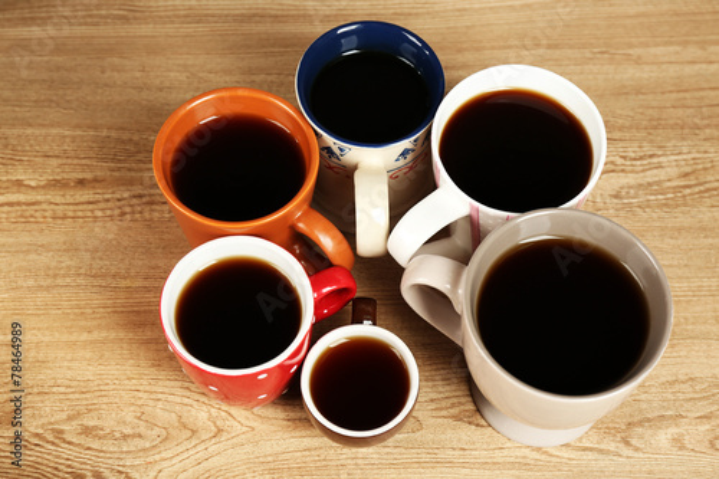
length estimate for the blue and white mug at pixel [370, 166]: 12.5 centimetres.
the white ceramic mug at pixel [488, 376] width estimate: 11.1 centimetres.
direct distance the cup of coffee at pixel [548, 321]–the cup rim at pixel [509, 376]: 5.0 centimetres.
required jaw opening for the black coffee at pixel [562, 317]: 8.1 centimetres.
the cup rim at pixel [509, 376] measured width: 9.5 centimetres.
